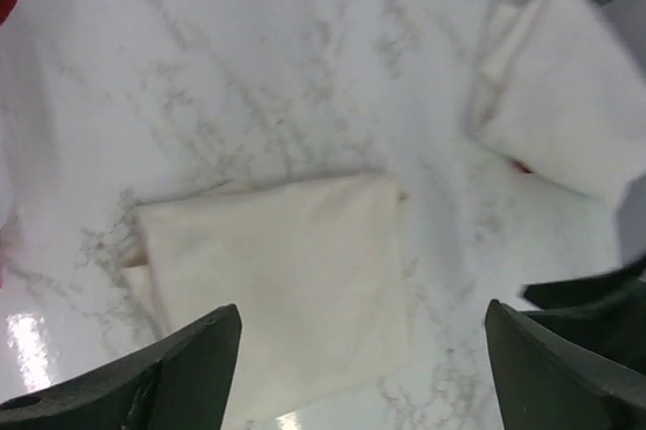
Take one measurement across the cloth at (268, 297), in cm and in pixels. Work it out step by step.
True size ≈ 22.2 cm
Edges: (258, 192), (281, 414)
Size in pixels = √((281 − 258)² + (414 − 192)²) = 223 px
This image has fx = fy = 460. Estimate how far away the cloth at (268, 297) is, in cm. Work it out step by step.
Distance from the camera = focal length × true size ÷ size in pixels = 460 × 22.2 ÷ 223 = 45.8 cm
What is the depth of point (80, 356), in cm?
39.3
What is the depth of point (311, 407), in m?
0.49
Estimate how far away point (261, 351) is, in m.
0.45
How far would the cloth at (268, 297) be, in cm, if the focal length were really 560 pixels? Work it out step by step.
Distance from the camera = focal length × true size ÷ size in pixels = 560 × 22.2 ÷ 223 = 55.7 cm
